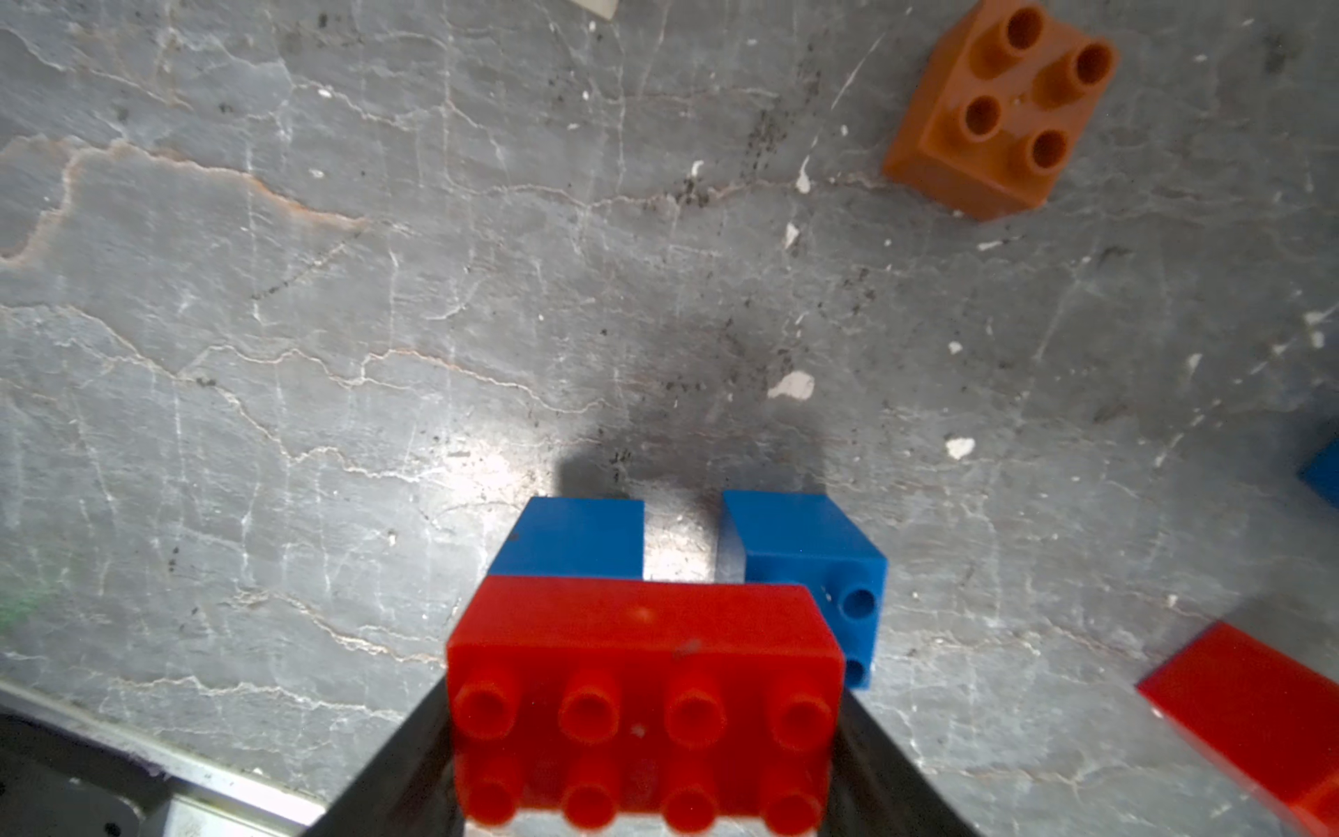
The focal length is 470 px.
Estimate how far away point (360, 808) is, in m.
0.06
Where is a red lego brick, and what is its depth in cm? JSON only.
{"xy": [639, 695], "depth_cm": 7.5}
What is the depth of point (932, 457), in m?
0.14
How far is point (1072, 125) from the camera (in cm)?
10.2
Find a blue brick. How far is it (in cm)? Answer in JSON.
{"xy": [792, 538], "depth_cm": 11.4}
